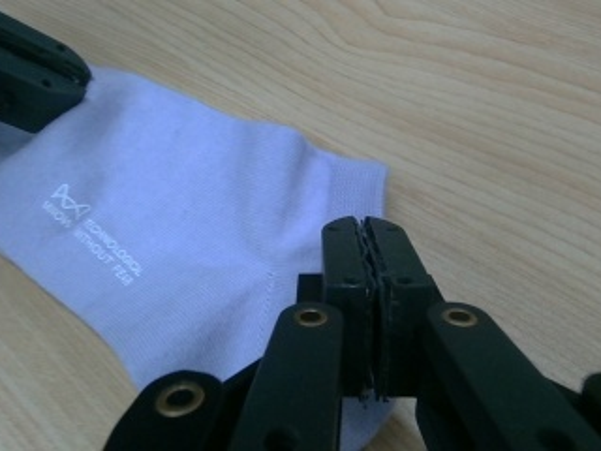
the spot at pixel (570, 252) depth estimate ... 11.7 centimetres
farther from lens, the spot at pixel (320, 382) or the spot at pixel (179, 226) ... the spot at pixel (179, 226)
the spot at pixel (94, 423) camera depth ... 11.3 centimetres
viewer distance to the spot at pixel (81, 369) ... 12.1 centimetres
